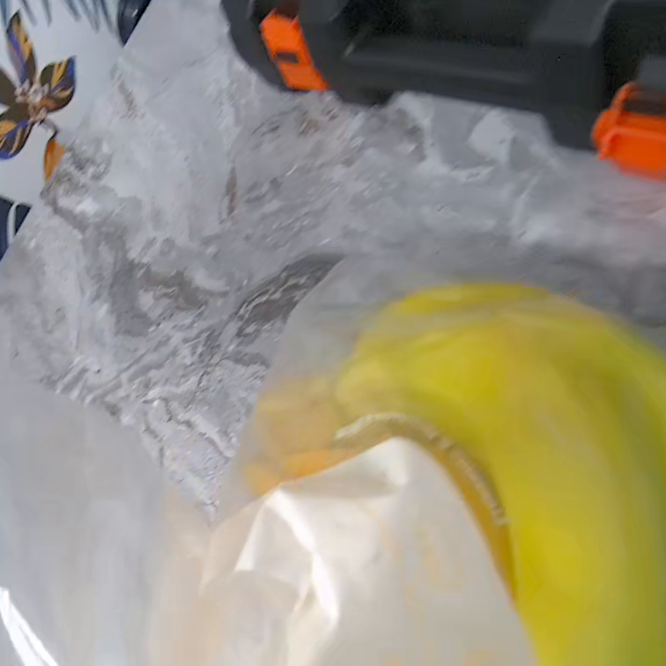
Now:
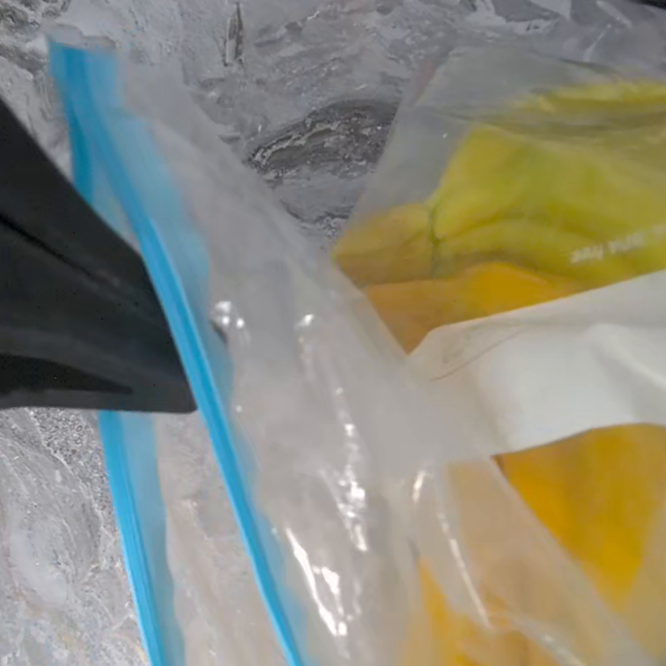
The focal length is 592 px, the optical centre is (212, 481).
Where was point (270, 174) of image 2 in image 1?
[250, 329]
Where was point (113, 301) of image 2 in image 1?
moved
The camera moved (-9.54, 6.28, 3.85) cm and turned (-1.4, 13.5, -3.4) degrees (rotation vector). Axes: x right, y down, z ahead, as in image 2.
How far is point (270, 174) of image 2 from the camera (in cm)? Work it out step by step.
Same point in image 1: (250, 329)
Lens distortion: small, but non-square pixels can throw off triangulation
Estimated depth ≈ 34.7 cm
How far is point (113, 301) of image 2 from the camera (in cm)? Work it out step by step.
Same point in image 1: it moved, so can't triangulate
Estimated depth ≈ 9.2 cm
